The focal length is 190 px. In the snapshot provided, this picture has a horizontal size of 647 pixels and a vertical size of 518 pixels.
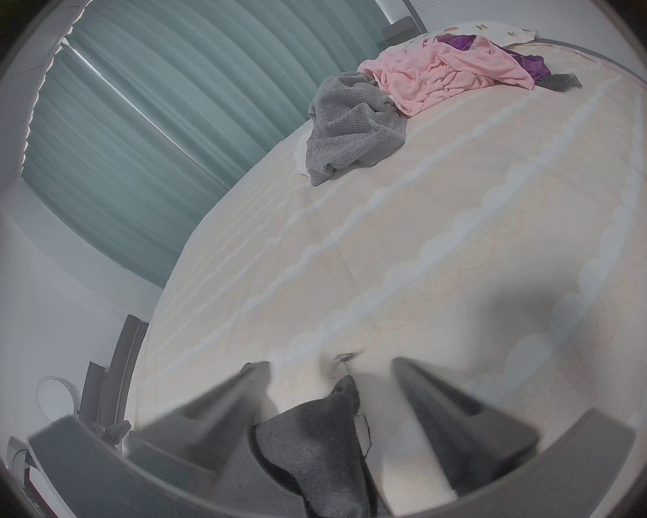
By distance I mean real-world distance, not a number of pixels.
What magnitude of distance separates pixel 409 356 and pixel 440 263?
0.182ft

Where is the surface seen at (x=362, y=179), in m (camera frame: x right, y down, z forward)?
(0.043, -0.089, 0.200)

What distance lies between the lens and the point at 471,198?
0.11 m

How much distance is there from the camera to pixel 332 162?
204 mm

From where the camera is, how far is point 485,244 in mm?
88

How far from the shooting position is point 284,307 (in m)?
0.16

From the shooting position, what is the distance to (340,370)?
101 millimetres

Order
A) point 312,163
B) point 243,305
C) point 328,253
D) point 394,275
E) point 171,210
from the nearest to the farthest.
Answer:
1. point 394,275
2. point 328,253
3. point 243,305
4. point 312,163
5. point 171,210

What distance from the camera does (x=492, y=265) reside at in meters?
0.08

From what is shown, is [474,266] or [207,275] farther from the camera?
[207,275]

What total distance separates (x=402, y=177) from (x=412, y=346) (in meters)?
0.15

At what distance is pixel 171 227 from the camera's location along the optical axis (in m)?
1.48

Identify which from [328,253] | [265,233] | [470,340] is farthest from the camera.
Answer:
[265,233]

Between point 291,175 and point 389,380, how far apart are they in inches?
14.84

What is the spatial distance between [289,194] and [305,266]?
0.18m

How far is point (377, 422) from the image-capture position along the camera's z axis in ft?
0.24

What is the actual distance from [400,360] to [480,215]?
0.10 meters

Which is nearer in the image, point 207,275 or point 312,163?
point 312,163

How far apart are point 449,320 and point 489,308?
0.070 feet

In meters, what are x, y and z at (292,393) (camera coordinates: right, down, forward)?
(-0.021, 0.090, 0.109)

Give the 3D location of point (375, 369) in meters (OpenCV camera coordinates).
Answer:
(0.028, 0.059, 0.090)

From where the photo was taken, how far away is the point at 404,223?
0.13 metres

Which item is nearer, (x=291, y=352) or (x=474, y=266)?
(x=474, y=266)
